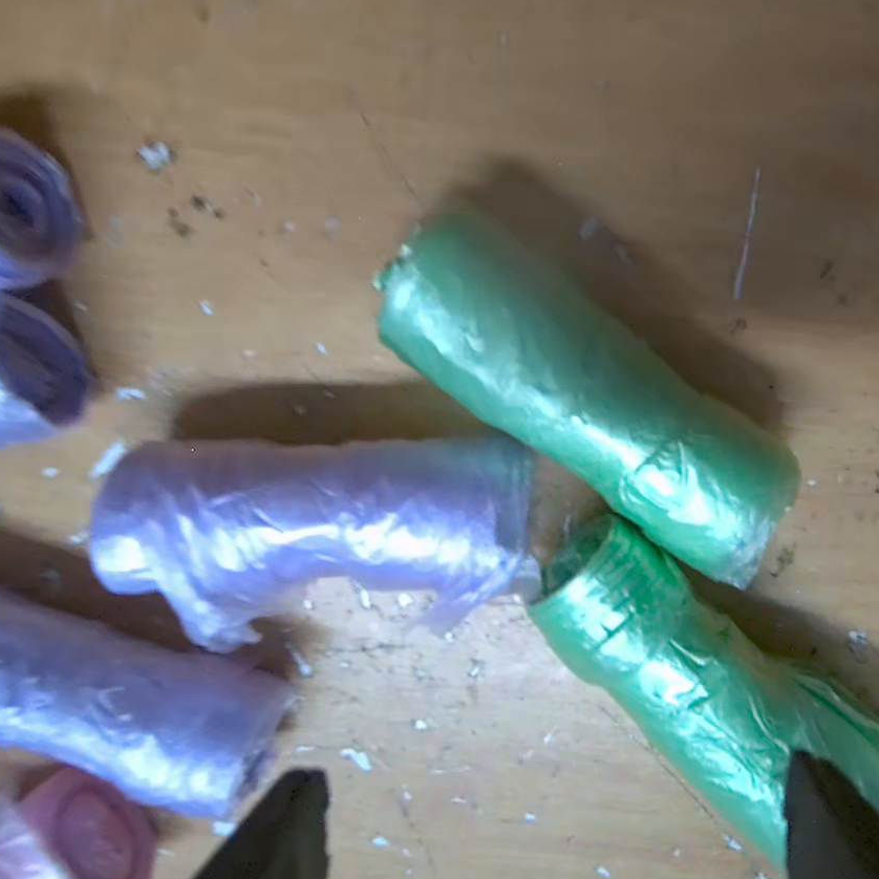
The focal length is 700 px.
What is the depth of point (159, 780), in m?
0.180
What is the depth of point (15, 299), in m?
0.177
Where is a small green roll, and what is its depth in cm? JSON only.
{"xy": [719, 703], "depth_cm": 17.1}
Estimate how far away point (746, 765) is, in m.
0.173
